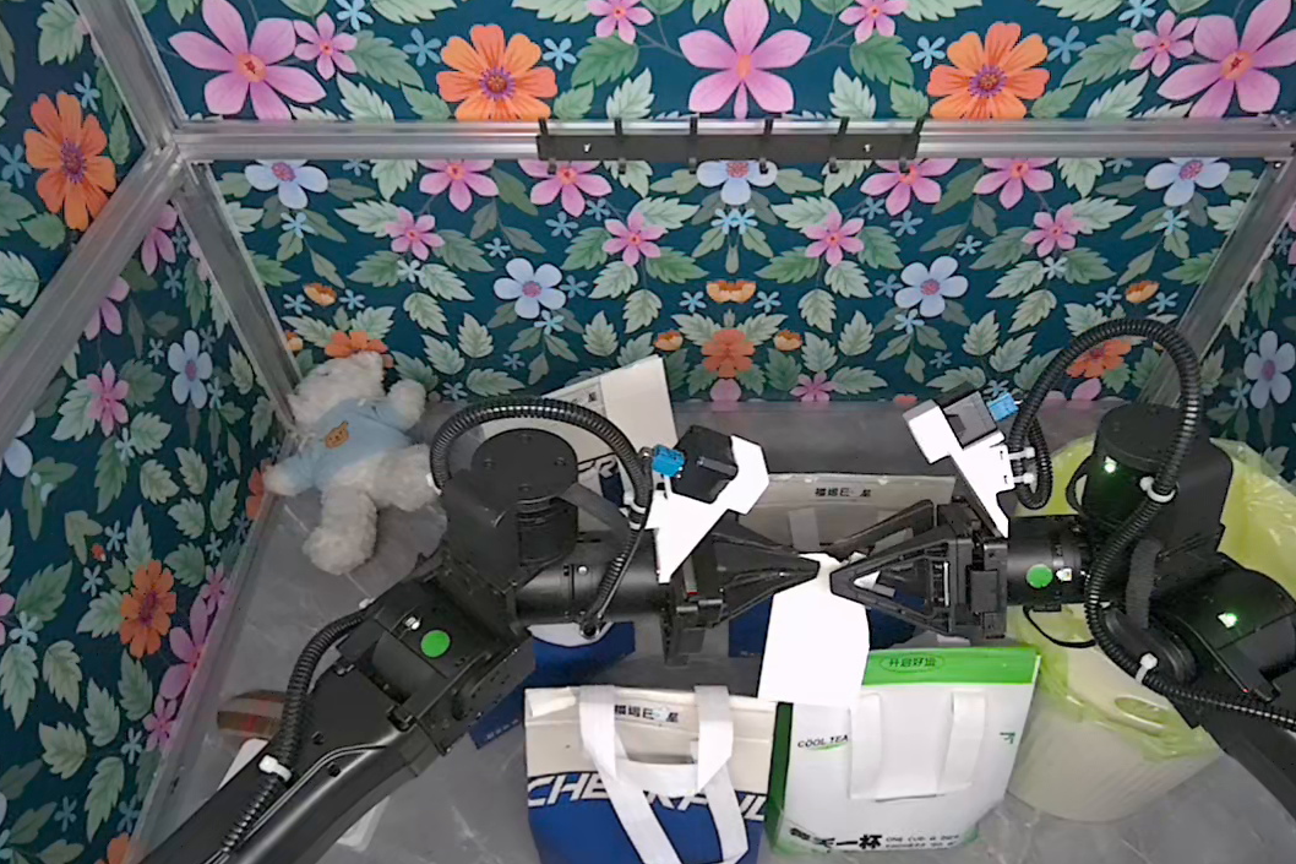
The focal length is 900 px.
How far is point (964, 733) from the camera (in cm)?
72.6
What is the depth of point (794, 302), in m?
1.147
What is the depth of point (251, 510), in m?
1.154
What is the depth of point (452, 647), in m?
0.477
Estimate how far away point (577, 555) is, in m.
0.522
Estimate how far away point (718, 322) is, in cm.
116.4
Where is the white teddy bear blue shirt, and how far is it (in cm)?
(350, 445), 107.1 cm
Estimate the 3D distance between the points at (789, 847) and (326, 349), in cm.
84.8
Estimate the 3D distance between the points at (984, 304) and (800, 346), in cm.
23.7
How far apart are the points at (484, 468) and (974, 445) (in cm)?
29.0
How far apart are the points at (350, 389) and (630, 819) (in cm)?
67.8
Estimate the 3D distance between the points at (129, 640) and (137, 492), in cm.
15.4
